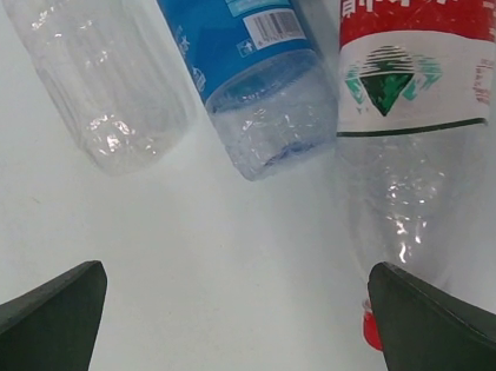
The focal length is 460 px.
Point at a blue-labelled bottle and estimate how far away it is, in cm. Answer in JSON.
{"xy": [240, 35], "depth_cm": 21.0}
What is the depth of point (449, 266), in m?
0.20
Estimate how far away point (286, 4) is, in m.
0.22
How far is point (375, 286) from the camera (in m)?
0.14
